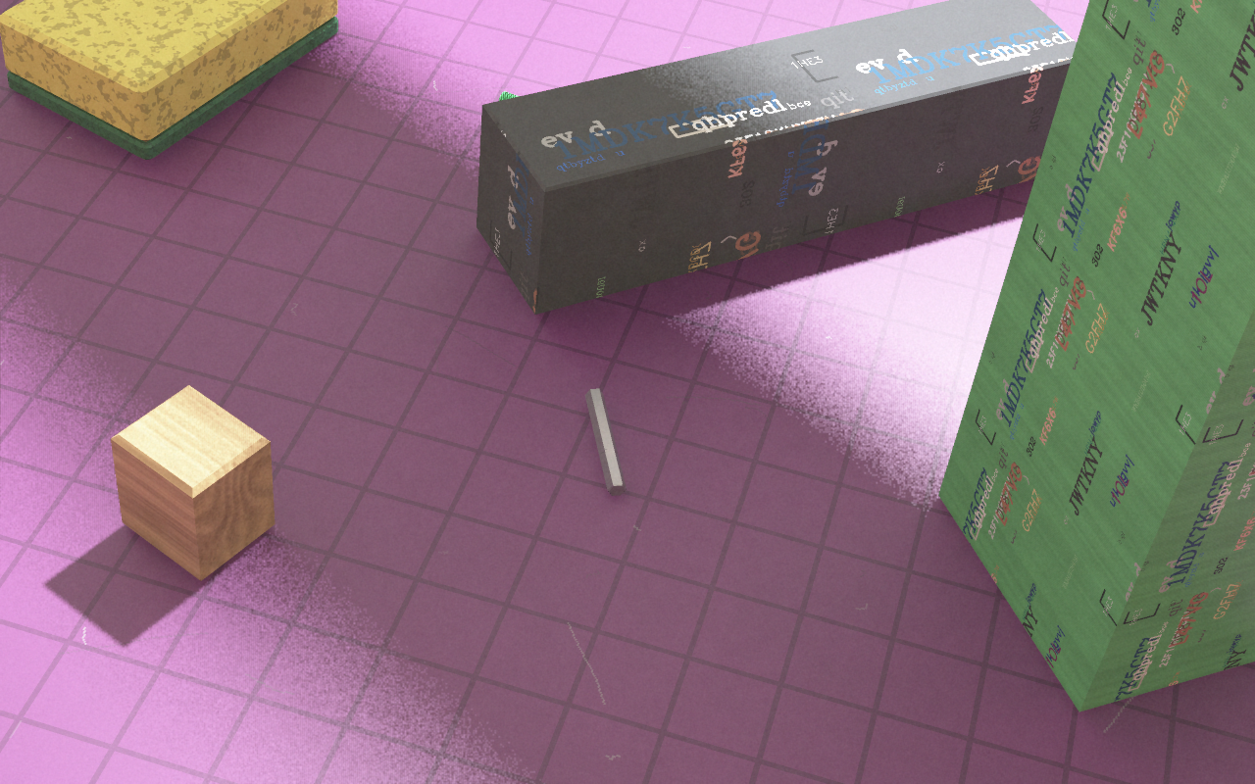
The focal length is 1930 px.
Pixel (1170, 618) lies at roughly 44 centimetres from the camera.
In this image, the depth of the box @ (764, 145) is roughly 54 centimetres.
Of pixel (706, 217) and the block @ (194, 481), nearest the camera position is the block @ (194, 481).
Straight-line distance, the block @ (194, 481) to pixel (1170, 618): 23 centimetres.
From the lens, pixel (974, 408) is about 48 centimetres away.
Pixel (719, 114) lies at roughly 54 centimetres from the camera.
